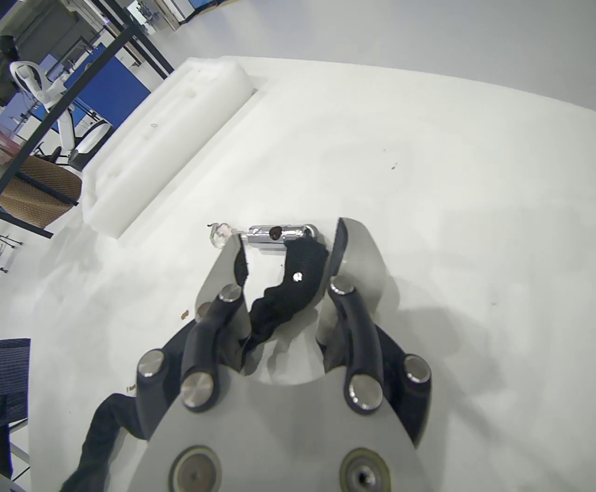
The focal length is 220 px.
Would you say the spot at (281,365) is behind the spot at (400,83), depth-wise, from the camera's view? Return a boolean.
Answer:
false
What is the depth value of the spot at (129,126), in mm? Roughly is fine.
Answer:
389
Out of the spot at (482,161) and the spot at (132,249), which is closer in?
Answer:
spot at (482,161)
Is the spot at (54,382) less than 500 mm from the camera? Return a boolean.
Answer:
true
How far is the spot at (481,358) from where the picture was taken, in mm? Roughly is fine.
Answer:
101
How far do you reckon the spot at (281,365) is from the spot at (129,126), in mm? Roughly is fine.
Answer:
469
